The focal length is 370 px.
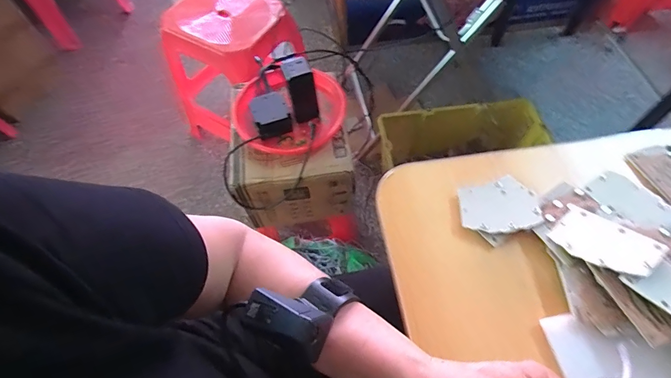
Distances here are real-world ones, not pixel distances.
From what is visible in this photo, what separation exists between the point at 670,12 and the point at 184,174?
2.09m

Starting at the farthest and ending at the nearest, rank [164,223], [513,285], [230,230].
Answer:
1. [513,285]
2. [230,230]
3. [164,223]

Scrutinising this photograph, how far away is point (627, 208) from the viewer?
1.346 ft

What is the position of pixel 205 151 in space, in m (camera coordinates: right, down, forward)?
(-0.486, -0.140, 1.375)

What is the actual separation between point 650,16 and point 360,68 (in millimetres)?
1232

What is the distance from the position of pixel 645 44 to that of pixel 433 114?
1.20 m

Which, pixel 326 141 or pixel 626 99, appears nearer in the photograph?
pixel 326 141

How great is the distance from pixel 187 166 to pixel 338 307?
1.26m

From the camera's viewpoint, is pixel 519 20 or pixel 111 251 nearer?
pixel 111 251

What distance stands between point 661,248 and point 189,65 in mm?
1294

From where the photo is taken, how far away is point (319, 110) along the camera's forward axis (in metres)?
0.79

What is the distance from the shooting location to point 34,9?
5.675 ft

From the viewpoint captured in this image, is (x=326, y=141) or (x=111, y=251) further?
(x=326, y=141)

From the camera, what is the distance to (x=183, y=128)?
1390mm

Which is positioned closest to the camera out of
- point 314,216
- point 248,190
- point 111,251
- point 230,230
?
point 111,251

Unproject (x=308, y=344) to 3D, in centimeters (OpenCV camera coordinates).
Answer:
(-1.9, 10.6, 25.2)

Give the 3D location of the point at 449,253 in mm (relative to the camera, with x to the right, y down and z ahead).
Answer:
(128, 73, 413)

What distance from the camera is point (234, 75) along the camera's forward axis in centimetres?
132.2

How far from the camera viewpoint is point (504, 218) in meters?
0.40

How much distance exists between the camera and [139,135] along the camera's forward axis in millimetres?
1510

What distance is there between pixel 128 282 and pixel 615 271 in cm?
40.8

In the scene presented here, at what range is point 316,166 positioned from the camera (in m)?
0.75

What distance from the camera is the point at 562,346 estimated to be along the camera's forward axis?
0.34 m
